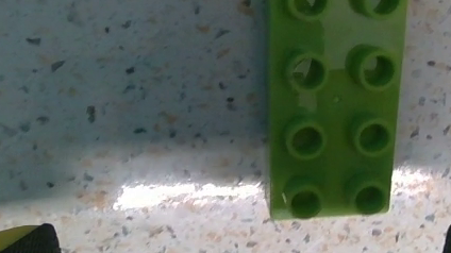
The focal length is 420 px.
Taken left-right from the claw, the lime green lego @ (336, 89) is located 20 mm to the right.
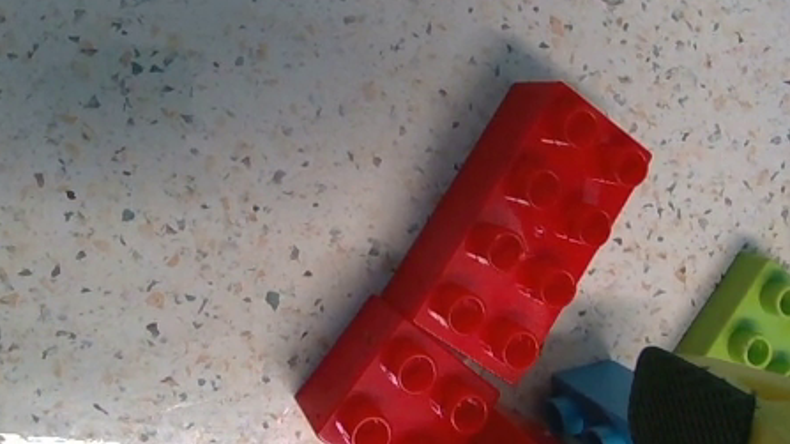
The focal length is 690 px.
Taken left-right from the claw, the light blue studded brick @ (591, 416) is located 69 mm to the right.
